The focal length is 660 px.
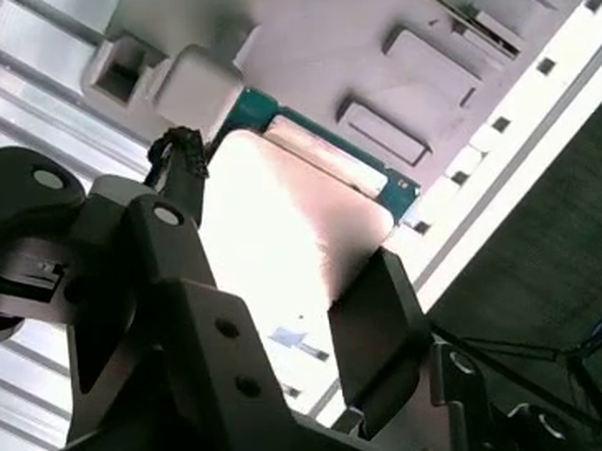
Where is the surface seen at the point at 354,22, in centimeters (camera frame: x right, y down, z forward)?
(2.9, -11.4, 38.1)

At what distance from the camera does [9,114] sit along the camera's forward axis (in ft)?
1.34

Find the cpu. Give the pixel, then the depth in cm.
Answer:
(286, 230), 15.0 cm

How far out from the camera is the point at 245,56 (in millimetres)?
379

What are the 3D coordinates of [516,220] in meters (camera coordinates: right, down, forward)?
(0.419, -0.008, 1.331)

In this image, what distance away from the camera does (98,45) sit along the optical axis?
0.39 metres

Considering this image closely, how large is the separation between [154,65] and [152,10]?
41 millimetres

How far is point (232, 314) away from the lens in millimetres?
90

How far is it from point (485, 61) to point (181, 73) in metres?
0.20

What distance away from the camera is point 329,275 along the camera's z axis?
15.7 centimetres

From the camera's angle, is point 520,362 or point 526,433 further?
point 520,362

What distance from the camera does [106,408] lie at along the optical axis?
0.315ft

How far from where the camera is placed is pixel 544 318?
1.42 meters

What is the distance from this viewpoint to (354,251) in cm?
15.5

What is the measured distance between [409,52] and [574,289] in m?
1.15

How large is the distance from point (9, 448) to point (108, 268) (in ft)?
1.63

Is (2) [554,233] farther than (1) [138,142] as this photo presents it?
Yes

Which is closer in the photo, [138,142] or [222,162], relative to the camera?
[222,162]
